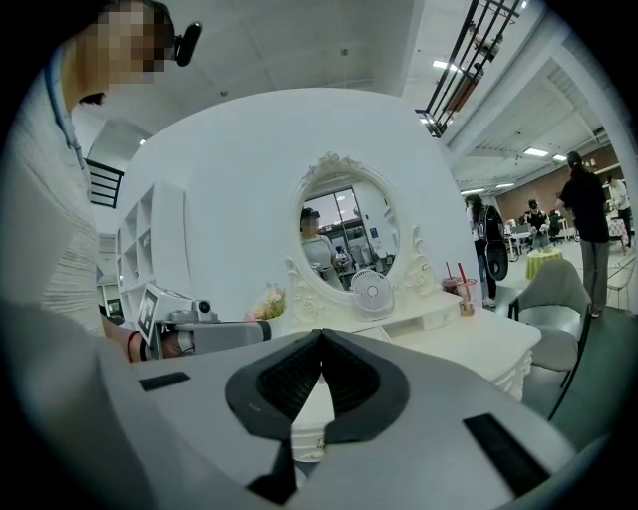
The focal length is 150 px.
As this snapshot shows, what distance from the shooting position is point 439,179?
1.982 feet

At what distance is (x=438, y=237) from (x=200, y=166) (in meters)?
1.552

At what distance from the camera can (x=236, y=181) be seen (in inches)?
30.20

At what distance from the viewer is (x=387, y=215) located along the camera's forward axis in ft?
2.207

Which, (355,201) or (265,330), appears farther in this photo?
(355,201)

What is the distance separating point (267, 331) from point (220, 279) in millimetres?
820

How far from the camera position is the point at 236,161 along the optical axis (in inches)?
30.51

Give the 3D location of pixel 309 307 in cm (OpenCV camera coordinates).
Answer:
(-5.4, 23.3, 65.5)

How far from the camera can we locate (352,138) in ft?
2.149

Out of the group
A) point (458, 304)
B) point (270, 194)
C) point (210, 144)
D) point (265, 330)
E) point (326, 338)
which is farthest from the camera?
point (210, 144)

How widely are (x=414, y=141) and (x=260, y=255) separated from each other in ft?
3.347

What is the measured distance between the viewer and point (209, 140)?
83.2 cm

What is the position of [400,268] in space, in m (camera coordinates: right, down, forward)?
(0.344, 0.056, 0.613)

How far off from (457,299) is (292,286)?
710 mm

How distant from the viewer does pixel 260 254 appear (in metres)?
0.726

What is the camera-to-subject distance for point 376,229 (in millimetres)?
689

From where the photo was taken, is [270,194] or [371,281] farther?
[270,194]

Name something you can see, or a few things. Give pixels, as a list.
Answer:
- small knob [322, 440]
